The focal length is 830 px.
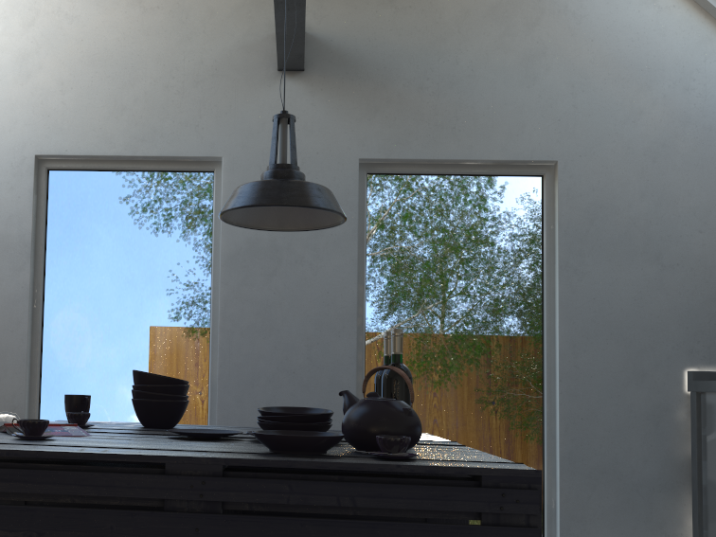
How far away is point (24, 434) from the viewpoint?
2091 millimetres

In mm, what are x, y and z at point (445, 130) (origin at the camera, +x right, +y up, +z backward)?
(435, 689, -4346)

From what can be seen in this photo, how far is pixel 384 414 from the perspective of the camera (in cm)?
210

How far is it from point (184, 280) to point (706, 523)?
8.98 ft

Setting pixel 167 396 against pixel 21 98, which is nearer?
pixel 167 396

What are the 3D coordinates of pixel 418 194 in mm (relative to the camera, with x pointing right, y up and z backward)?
(301, 372, -4365)

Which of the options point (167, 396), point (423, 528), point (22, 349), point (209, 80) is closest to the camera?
point (423, 528)

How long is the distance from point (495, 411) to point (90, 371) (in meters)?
2.07

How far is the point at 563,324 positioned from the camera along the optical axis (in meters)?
4.24

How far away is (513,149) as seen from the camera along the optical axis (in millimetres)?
4359

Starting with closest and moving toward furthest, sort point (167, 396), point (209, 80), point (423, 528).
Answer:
point (423, 528) < point (167, 396) < point (209, 80)

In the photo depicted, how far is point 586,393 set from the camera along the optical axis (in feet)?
13.8

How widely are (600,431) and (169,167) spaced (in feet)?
8.24

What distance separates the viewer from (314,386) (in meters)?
4.11

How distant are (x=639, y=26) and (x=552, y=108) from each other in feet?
1.97

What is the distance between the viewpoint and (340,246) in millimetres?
4221

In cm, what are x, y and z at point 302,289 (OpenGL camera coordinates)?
(-28, -11, -418)

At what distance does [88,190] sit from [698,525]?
3394 millimetres

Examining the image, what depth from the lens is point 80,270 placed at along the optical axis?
4.20 metres

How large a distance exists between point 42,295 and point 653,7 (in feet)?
11.3

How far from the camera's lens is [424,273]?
4307mm

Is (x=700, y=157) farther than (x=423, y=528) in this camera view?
Yes

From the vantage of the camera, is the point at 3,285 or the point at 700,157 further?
the point at 700,157
